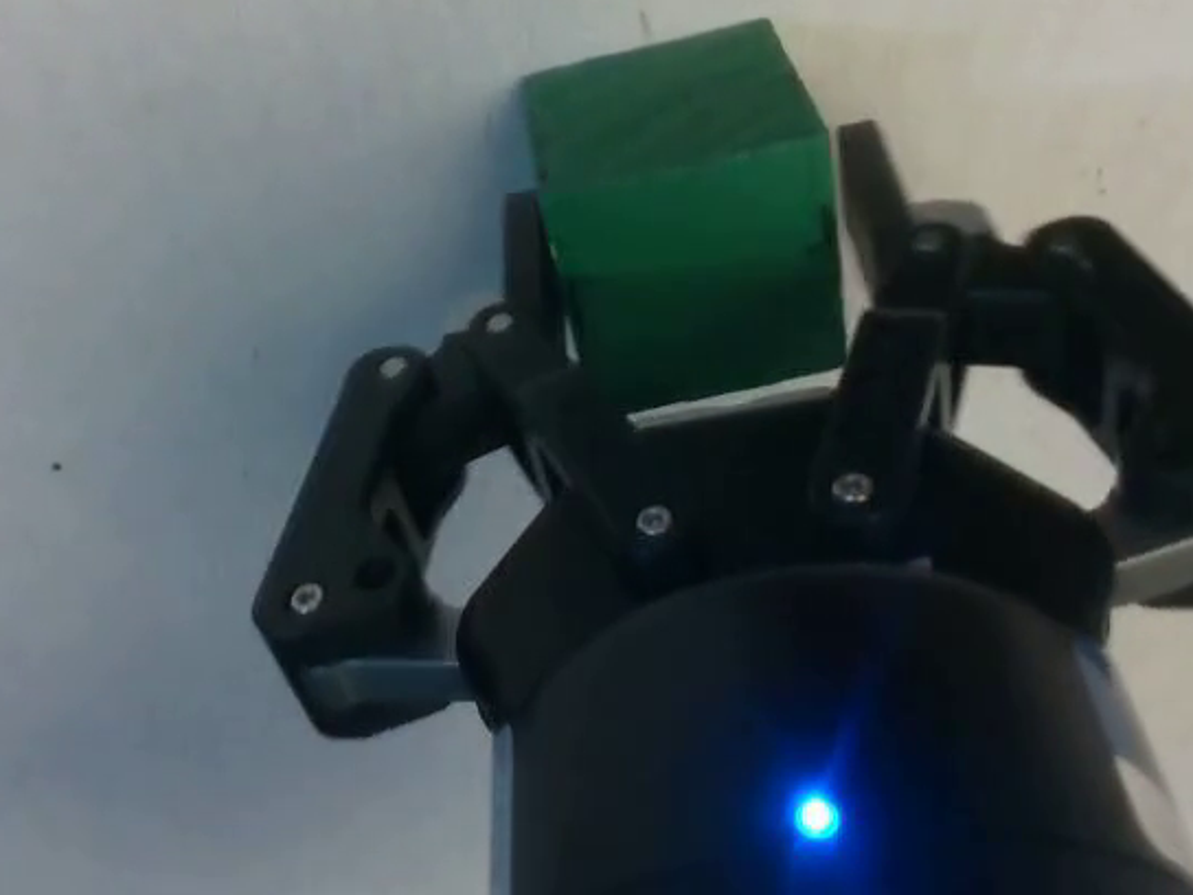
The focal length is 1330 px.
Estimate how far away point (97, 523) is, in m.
0.33
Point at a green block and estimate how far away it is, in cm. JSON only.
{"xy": [678, 115], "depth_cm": 23.4}
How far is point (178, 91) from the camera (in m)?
0.26
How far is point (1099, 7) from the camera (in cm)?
25.8
